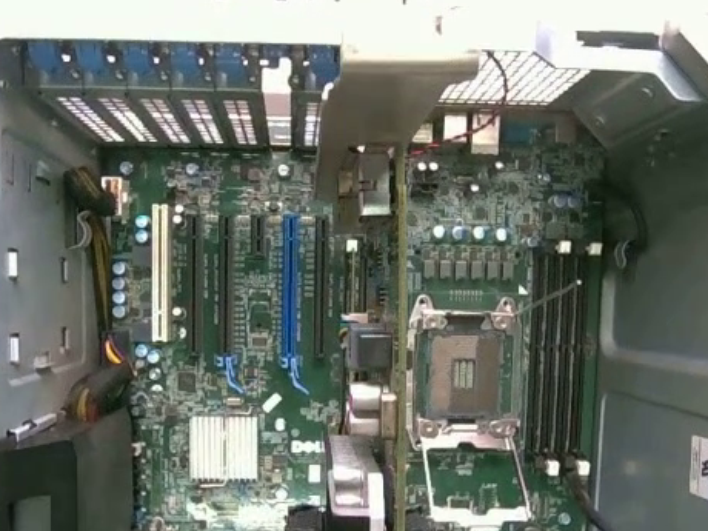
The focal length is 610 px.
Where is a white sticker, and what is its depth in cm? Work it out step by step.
Location: (702, 447)
Endpoints: (700, 496), (704, 437)
Apparent span = sqrt((704 - 700)**2 + (496 - 437)**2) = 59 px
Actual span ~ 3.0 cm
Depth = focal length * actual span / apparent span = 610 * 3.0 / 59 = 31.0 cm
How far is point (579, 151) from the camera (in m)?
0.39
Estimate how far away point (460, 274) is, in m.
0.39
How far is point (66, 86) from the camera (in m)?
0.28
